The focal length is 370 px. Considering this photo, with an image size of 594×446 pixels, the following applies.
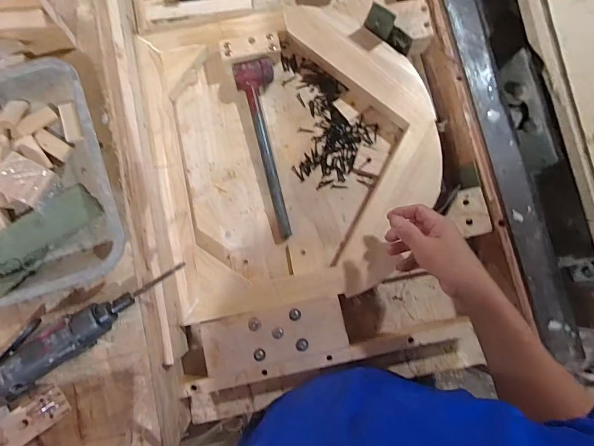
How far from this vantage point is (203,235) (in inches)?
25.47

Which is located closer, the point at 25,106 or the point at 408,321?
the point at 25,106

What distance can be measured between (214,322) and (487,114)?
559mm

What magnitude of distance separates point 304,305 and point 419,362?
232 millimetres

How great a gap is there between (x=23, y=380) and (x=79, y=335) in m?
0.092

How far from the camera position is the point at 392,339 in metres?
0.612

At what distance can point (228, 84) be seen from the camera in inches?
26.91

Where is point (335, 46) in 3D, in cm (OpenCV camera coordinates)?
(6.9, -31.8, 67.5)

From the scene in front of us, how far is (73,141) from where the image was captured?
0.491m

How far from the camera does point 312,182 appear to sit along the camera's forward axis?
2.214 feet

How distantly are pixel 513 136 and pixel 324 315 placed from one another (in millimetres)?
418

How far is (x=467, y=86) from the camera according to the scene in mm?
638

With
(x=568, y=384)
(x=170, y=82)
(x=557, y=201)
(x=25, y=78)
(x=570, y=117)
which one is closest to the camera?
(x=568, y=384)

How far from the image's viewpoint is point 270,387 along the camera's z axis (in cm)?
64.5

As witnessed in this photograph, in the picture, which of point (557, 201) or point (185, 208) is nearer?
point (185, 208)

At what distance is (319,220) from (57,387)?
1.514 ft

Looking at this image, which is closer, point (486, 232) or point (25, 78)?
point (25, 78)

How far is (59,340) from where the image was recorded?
425 mm

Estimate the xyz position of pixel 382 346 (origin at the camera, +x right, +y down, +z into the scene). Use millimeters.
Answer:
(136, 199, 610)

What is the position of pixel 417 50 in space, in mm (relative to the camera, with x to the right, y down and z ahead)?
(228, -331, 730)

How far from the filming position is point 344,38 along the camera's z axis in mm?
675

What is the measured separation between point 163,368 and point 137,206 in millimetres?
243

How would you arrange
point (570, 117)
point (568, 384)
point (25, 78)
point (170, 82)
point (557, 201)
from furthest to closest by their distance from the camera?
point (557, 201)
point (170, 82)
point (570, 117)
point (25, 78)
point (568, 384)
